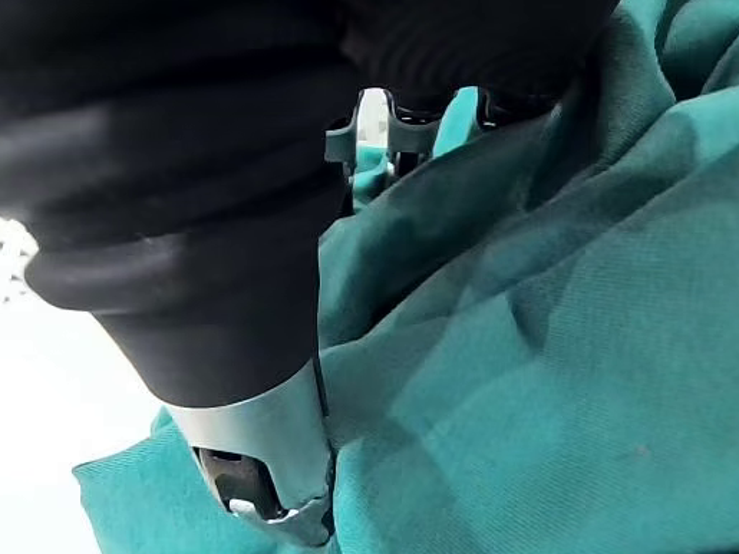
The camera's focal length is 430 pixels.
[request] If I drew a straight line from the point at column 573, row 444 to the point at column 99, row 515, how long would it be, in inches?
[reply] ~5 inches
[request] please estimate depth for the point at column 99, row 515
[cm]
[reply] ~10 centimetres
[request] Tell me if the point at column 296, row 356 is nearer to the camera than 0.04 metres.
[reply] nope
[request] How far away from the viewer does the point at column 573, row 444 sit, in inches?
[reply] ~3 inches
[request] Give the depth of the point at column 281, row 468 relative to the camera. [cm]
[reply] ~7 centimetres
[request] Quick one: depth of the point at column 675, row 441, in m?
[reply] ~0.08 metres
